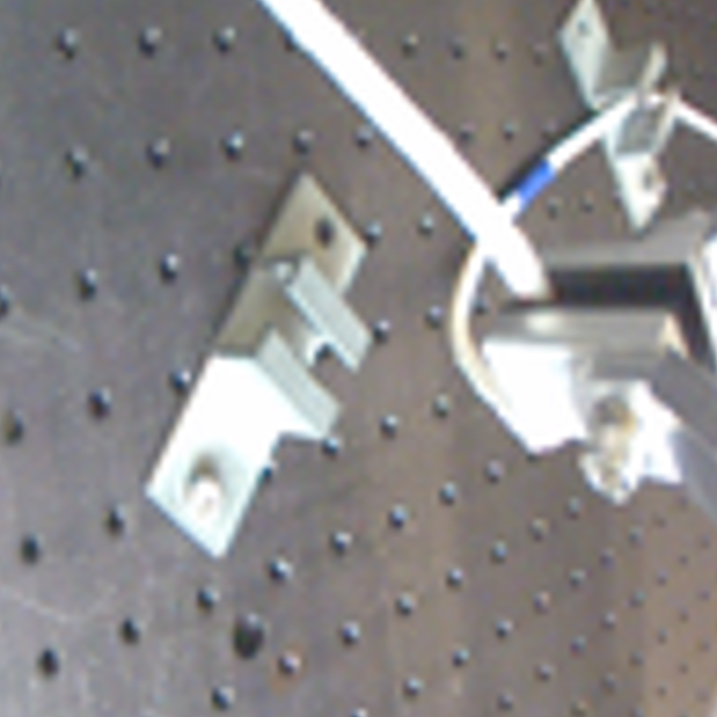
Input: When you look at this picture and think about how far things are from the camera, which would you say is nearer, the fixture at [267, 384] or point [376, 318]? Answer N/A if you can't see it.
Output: The fixture at [267, 384].
